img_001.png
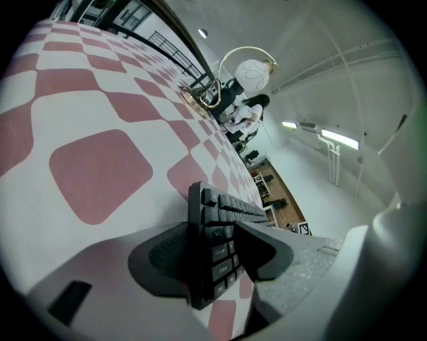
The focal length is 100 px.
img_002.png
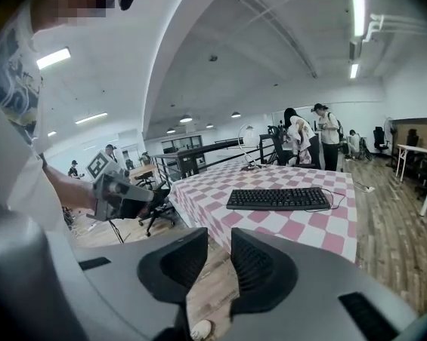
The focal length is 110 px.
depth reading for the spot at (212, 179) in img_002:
976 millimeters.
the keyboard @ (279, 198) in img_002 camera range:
452 millimeters.
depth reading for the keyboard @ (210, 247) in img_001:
83 millimeters.
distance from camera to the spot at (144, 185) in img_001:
90 millimeters.
